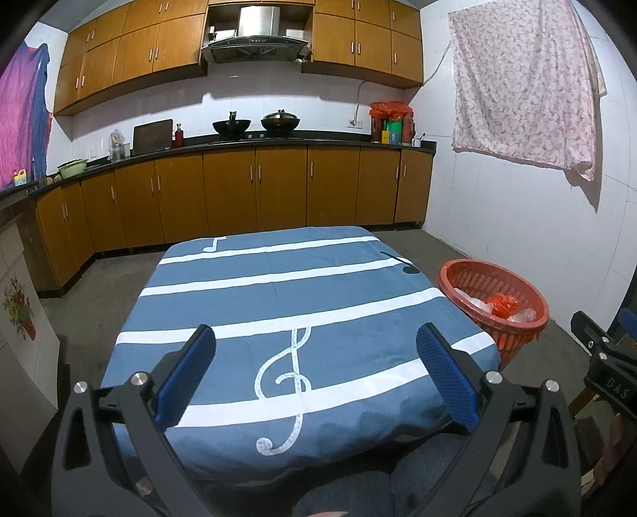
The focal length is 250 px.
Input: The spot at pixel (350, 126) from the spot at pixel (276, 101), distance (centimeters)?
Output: approx. 75.7 centimeters
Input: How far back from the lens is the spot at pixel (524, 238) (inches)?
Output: approx. 45.3 inches
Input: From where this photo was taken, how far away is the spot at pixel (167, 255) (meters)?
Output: approx. 0.524 meters
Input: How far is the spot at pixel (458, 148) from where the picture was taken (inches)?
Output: approx. 62.3 inches
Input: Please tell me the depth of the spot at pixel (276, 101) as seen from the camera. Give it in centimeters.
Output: approx. 186.5 centimeters
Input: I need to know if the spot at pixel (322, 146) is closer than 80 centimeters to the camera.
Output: no
